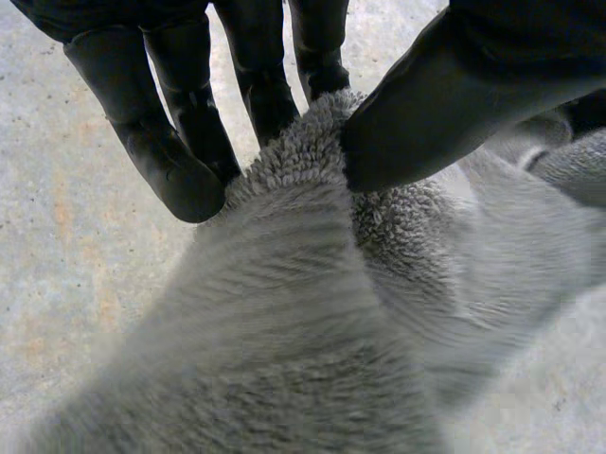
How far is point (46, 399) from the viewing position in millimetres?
477

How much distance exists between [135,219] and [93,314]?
14.6 centimetres

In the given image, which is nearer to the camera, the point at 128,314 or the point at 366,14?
the point at 128,314

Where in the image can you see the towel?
(312, 322)

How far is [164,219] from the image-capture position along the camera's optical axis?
56.9 centimetres

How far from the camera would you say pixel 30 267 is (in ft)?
1.66

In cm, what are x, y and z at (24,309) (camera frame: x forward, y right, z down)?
(49.2, -37.4, 10.7)

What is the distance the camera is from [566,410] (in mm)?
681

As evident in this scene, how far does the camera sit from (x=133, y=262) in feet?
1.78

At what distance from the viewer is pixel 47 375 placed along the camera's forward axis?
0.48m

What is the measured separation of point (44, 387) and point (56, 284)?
0.438ft

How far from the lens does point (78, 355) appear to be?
49.7 cm

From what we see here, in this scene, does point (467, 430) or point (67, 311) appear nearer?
point (67, 311)

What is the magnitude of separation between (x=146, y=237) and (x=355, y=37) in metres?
0.58

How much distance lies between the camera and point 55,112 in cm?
55.7

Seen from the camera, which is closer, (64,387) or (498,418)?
(64,387)

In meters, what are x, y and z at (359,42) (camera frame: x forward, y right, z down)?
(0.773, 0.116, -0.394)

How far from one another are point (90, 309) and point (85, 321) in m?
0.02
